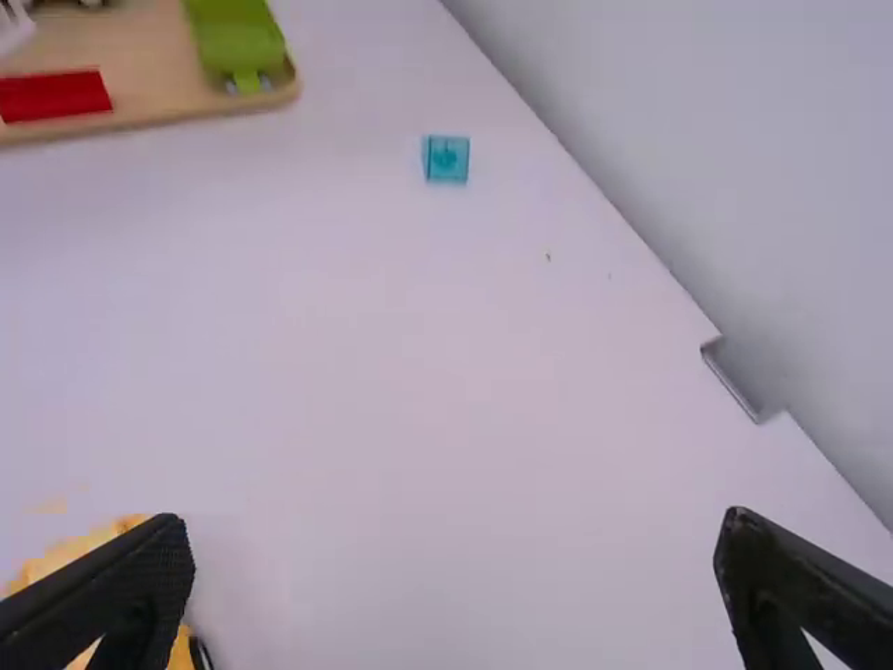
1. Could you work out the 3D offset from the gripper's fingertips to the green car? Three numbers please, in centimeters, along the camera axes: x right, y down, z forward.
(-16.2, -27.0, 32.1)
